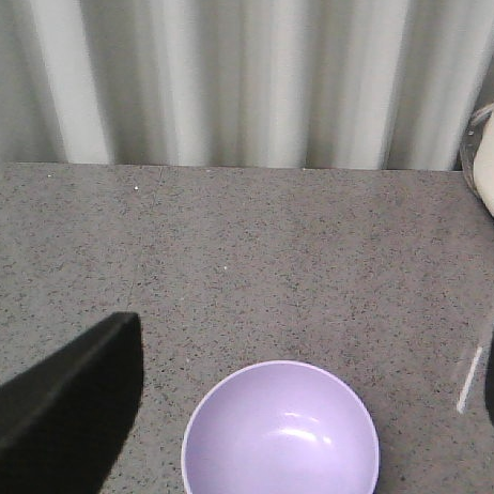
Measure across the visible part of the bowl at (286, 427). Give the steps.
Real span ≈ 13.1 cm
Edges: (186, 427), (374, 427)
Span in pixels = 374 − 186 = 188 px
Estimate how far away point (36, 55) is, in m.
0.64
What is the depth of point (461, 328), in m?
0.54
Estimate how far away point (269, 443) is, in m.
0.41
